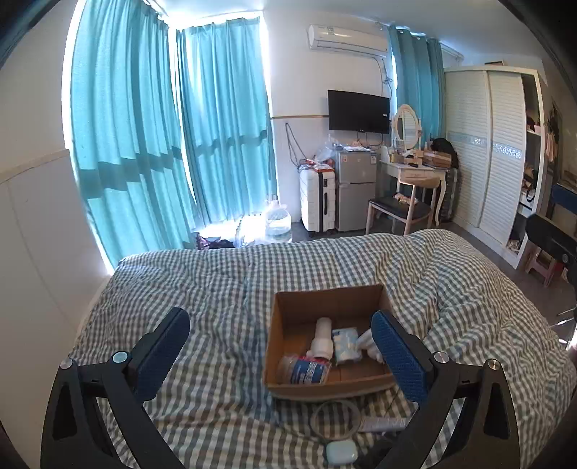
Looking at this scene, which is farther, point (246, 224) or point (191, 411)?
point (246, 224)

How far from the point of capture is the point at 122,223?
1.001 m

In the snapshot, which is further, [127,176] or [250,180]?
[250,180]

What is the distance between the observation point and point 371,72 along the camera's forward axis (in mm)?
1705

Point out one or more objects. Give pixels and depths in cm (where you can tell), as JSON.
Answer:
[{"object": "clear ring", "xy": [335, 420]}, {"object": "checked duvet", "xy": [224, 289], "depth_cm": 59.1}, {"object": "small pale blue case", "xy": [341, 452]}, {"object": "light blue tissue pack", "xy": [345, 346], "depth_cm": 38.9}, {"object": "white tube", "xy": [382, 424], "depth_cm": 25.3}, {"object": "blue label", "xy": [304, 368], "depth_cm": 33.2}]

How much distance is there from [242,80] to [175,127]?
0.831 metres

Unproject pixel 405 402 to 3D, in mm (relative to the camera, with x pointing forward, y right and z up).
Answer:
(275, 222, -274)

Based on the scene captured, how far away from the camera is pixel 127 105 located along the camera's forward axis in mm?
903

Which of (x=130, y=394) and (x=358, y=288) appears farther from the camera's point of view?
(x=358, y=288)

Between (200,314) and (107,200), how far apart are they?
2.903ft

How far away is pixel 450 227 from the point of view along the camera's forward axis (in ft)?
6.949

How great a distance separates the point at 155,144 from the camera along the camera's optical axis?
133.4 cm

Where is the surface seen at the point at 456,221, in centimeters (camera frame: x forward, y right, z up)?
(217.6, 227.4, 33.0)

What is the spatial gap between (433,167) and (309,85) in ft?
5.110

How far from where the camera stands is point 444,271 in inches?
20.13

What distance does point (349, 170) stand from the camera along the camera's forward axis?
1.894 meters

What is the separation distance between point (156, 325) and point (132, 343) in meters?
0.083

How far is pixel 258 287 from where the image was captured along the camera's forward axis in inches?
22.26
